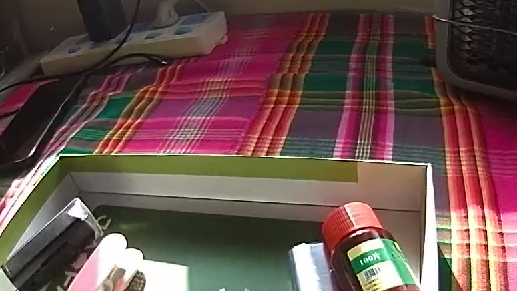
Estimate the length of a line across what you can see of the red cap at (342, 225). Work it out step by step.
True size ≈ 2.6 cm
Edges: (323, 236), (373, 210)
Size in pixels = √((373 - 323)² + (236 - 210)²) = 56 px
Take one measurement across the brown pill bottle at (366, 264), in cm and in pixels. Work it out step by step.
True size ≈ 3.2 cm
Edges: (335, 280), (400, 248)
Size in pixels = √((400 - 335)² + (280 - 248)²) = 72 px
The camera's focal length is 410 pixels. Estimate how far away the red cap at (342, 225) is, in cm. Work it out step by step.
Depth = focal length × true size / size in pixels = 410 × 2.6 / 56 = 19.0 cm
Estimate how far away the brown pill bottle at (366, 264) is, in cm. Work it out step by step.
Depth = focal length × true size / size in pixels = 410 × 3.2 / 72 = 18.2 cm
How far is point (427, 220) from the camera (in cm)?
18.4
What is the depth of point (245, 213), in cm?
23.9
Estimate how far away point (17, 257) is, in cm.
19.5
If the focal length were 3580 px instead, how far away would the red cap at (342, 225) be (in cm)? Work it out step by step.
Depth = focal length × true size / size in pixels = 3580 × 2.6 / 56 = 166.2 cm
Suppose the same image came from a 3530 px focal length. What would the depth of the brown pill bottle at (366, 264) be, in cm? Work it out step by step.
Depth = focal length × true size / size in pixels = 3530 × 3.2 / 72 = 156.9 cm
